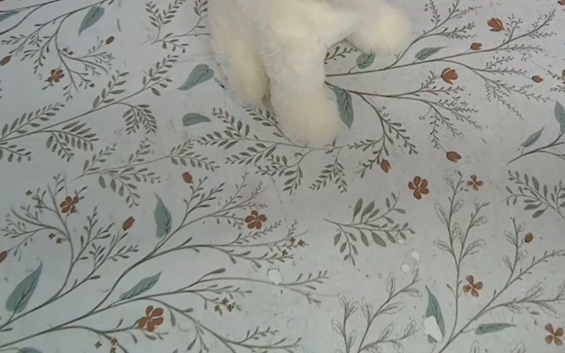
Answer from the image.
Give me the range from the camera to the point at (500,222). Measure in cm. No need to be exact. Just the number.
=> 36
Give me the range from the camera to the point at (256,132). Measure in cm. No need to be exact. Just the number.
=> 41
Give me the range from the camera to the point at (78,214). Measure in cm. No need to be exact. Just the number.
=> 41
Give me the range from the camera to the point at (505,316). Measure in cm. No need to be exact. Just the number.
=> 33
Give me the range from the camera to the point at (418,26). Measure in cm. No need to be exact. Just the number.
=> 43
